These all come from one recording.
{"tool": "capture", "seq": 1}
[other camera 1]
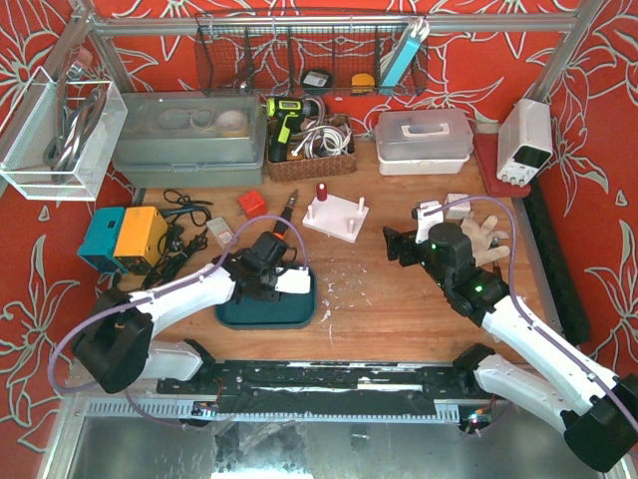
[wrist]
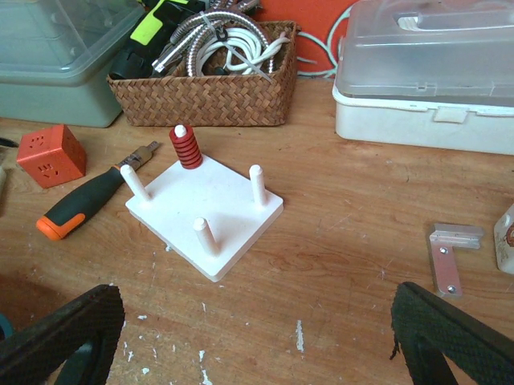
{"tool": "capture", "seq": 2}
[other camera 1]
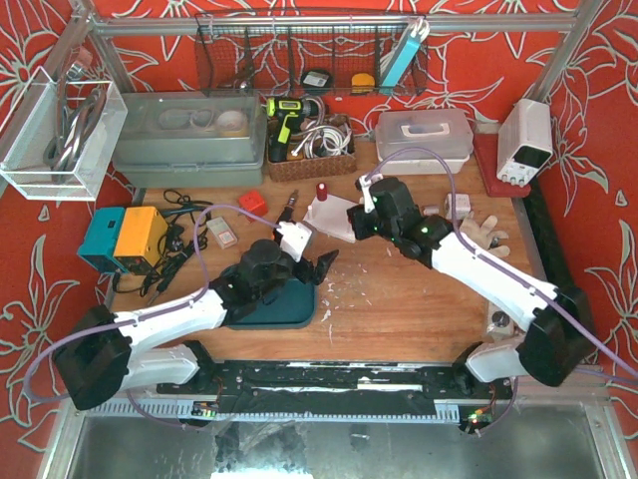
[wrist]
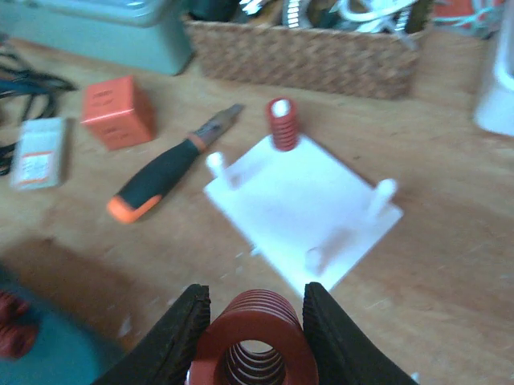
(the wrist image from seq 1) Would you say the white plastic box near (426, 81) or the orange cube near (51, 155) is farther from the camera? the orange cube
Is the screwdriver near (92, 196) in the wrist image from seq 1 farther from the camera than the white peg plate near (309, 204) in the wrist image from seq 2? yep
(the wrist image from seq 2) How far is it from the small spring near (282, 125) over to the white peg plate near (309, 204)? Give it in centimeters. 8.1 cm
